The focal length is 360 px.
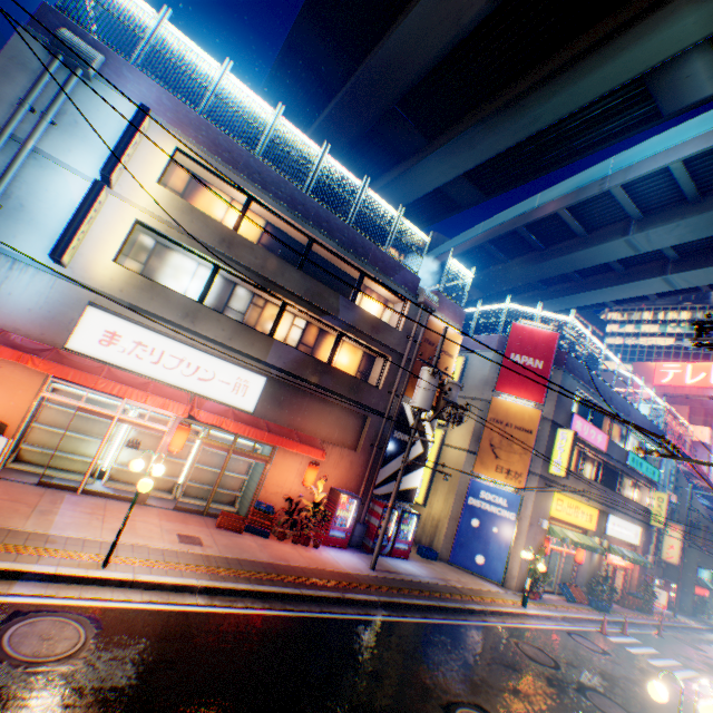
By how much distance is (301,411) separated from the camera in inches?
579

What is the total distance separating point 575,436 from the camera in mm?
19031

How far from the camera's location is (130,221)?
11.3m

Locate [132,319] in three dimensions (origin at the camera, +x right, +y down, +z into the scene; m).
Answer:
(-7.27, -1.21, 11.54)

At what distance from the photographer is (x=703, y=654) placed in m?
19.4

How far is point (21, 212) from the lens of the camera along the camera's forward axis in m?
9.91

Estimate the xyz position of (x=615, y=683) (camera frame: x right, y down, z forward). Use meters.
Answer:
(8.32, 10.50, 11.45)

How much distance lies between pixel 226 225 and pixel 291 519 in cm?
1144

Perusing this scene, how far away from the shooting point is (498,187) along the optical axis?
91.8 feet

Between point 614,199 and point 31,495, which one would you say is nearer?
point 31,495

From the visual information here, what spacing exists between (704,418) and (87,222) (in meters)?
72.5

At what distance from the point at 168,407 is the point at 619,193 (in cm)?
2845

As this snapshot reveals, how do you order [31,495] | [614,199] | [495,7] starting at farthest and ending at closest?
[614,199] → [495,7] → [31,495]

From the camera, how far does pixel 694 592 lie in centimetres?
3173

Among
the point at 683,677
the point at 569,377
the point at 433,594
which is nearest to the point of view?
the point at 433,594

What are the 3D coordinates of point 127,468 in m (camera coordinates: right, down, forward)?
(-7.99, 3.91, 12.44)

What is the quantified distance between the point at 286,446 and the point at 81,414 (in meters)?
6.96

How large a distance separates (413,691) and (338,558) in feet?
19.6

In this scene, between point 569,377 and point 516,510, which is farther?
point 569,377

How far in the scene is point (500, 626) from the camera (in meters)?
12.8

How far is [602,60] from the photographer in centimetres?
1662

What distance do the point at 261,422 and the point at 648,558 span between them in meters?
29.8

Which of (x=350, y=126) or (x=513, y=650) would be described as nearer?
(x=513, y=650)
